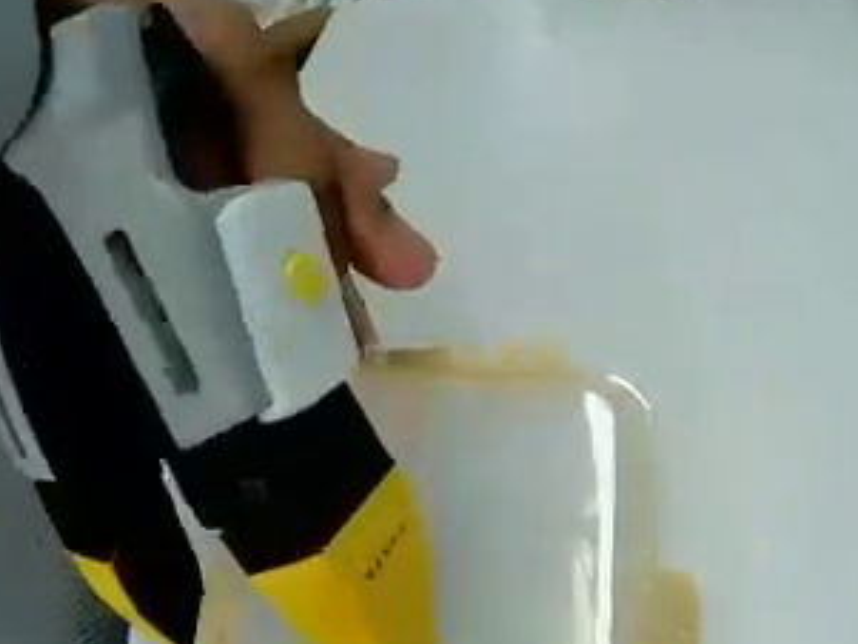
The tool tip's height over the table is 3in.
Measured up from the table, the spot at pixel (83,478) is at 5in.
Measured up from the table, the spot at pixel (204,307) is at 6in.
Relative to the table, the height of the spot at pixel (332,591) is 5in.
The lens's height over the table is 8in.
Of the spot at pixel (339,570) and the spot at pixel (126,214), the spot at pixel (339,570) is lower.
